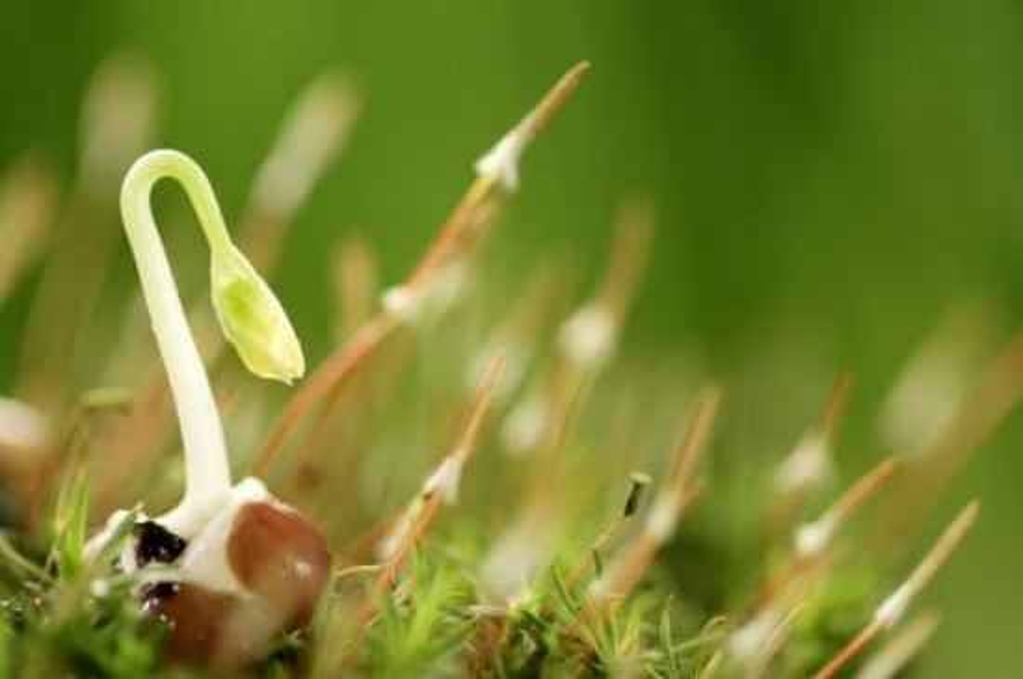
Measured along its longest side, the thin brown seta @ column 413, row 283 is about 3.6 cm.
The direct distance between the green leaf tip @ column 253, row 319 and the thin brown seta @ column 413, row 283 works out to 2.4 cm.
